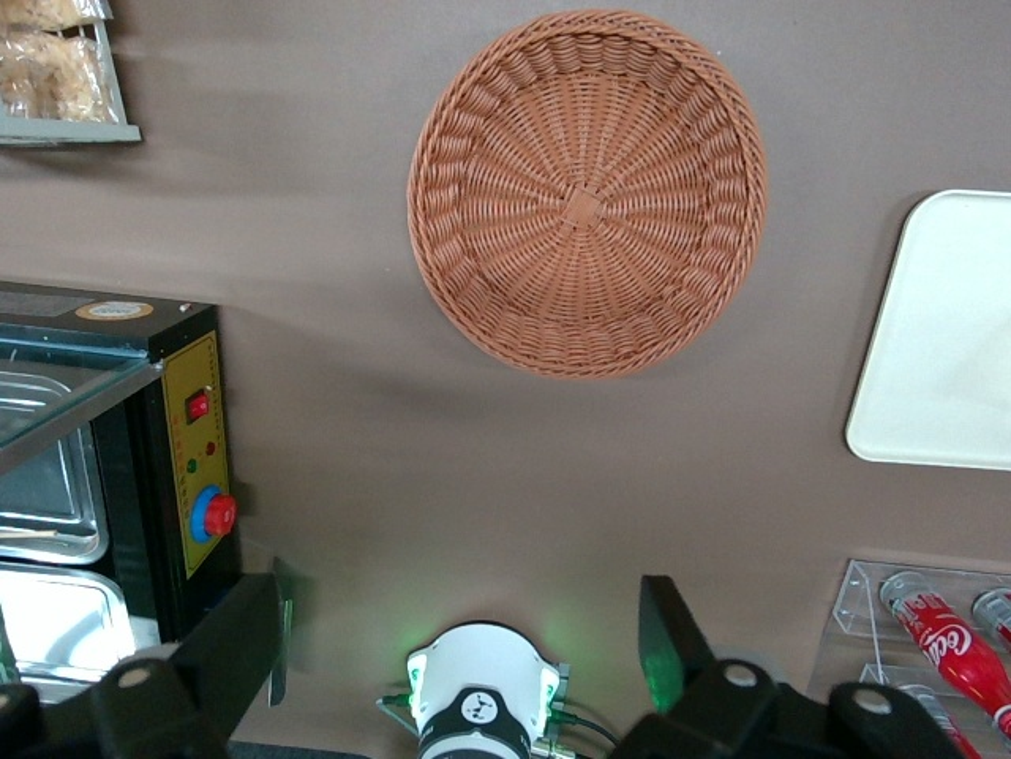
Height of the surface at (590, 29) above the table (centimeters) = 5.8
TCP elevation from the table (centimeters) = 44.9
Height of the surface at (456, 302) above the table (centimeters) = 5.0
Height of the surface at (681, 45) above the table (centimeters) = 5.9
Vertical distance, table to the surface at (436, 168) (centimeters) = 4.4
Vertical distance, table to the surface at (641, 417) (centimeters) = 0.0
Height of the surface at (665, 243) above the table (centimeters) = 1.6
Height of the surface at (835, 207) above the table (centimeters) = 0.0
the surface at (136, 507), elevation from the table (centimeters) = 12.9
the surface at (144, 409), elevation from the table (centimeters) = 12.8
